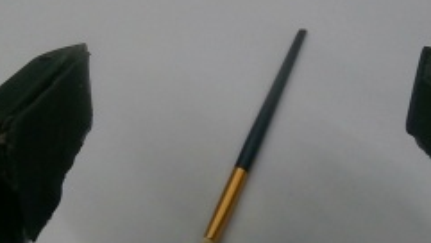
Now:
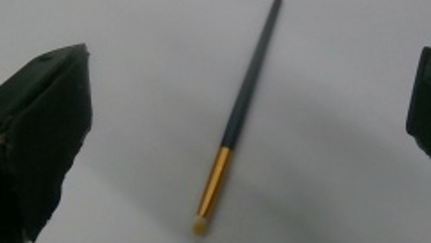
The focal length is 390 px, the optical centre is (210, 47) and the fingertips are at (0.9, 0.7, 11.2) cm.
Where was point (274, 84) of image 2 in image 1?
[294, 109]
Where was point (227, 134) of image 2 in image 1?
[243, 155]
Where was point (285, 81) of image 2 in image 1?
[303, 104]
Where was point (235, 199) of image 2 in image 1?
[246, 223]
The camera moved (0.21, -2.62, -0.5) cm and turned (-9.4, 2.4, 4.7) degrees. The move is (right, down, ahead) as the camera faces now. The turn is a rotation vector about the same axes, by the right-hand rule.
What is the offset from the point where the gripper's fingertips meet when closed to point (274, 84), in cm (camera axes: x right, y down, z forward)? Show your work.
Same point in image 1: (294, 109)
Lens distortion: small
With the camera's turn undone = (294, 109) rotated by (9.4, -2.4, -4.7) degrees = (278, 38)
Shift in y = 38 - 84 = -46 px
Pixels from centre = 38 - 47 = -9 px
Depth = (focal length * move down - pixels from centre * move ahead) / shift = (390 * (-2.62) - (-9) * (-0.5)) / (-46) = (-1021.8 - 4.5) / (-46) = -1026.3 / (-46) = 22.3 cm
Right of the camera = (x - centre x) * depth / focal length = (274 - 210) * 22.3 / 390 = 3.7 cm
Down from the camera = (y - centre y) * depth / focal length = (84 - 47) * 22.3 / 390 = 2.1 cm
From the fingertips = (right, down, depth) - fingertips = (3.7, 2.1, 22.3) - (0.9, 0.7, 11.2) = (2.8, 1.4, 11.1) cm
Between the fingers? no
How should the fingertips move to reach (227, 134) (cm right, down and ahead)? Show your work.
Same point in image 1: (243, 155)
Lens distortion: small
With the camera's turn undone = (243, 155) rotated by (9.4, -2.4, -4.7) degrees = (232, 86)
Shift in y = 86 - 134 = -48 px
Pixels from centre = 86 - 47 = 39 px
Depth = (focal length * move down - pixels from centre * move ahead) / shift = (390 * (-2.62) - 39 * (-0.5)) / (-48) = (-1021.8 - (-19.5)) / (-48) = -1002.3 / (-48) = 20.9 cm
Right of the camera = (x - centre x) * depth / focal length = (227 - 210) * 20.9 / 390 = 0.9 cm
Down from the camera = (y - centre y) * depth / focal length = (134 - 47) * 20.9 / 390 = 4.7 cm
From the fingertips = (right, down, depth) - fingertips = (0.9, 4.7, 20.9) - (0.9, 0.7, 11.2) = (0.0, 4.0, 9.7) cm
Between the fingers? no
